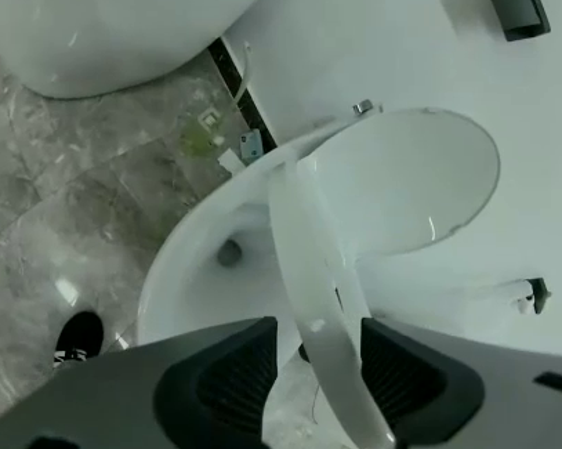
Which of the two, the point at 395,58 or the point at 253,61, is further from the camera? -> My answer is the point at 253,61.
which of the point at 394,119 and the point at 185,137 does the camera see from farther away -> The point at 185,137 is the farther one.
What distance separates the point at 322,412 from the point at 475,236? -> It's about 116.5cm.
Could you estimate how far the point at 475,236 is from the camera? -> Maybe 60.5cm.
Depth to the point at 377,90, please. -> The point at 377,90 sits about 55.6cm away.
Distance of the point at 322,412 from the lens? -> The point at 322,412 sits about 88.6cm away.
